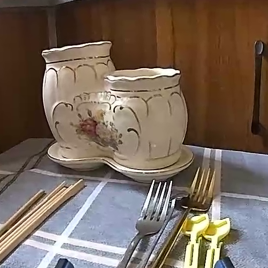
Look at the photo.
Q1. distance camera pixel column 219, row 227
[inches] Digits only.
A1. 9.1

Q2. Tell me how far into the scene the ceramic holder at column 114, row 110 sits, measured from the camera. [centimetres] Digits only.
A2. 30.1

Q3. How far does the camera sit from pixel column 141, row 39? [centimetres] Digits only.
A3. 54.3

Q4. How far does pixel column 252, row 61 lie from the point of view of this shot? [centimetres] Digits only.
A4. 45.0

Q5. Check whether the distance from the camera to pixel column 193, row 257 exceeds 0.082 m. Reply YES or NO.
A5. YES

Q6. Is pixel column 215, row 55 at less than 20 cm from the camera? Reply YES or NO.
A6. NO

